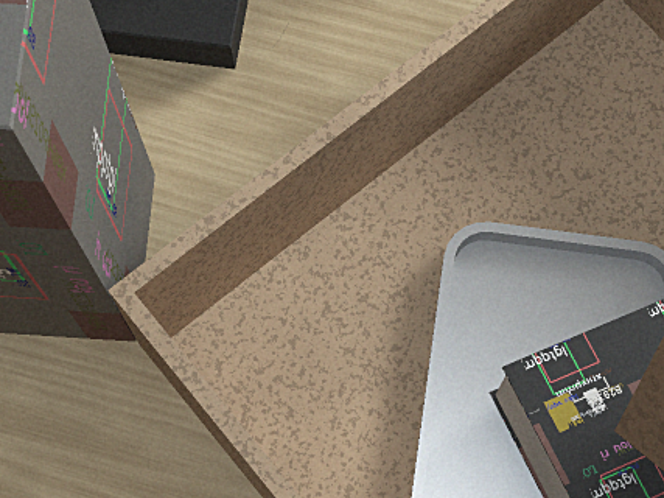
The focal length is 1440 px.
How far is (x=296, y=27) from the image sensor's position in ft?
2.07

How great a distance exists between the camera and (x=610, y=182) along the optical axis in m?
0.60

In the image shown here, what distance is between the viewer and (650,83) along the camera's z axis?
61.4 cm

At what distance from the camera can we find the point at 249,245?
22.04 inches

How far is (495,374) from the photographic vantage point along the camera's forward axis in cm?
57.2

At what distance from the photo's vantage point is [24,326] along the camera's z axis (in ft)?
1.88

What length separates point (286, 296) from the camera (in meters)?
0.59

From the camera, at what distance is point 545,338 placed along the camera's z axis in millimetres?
576
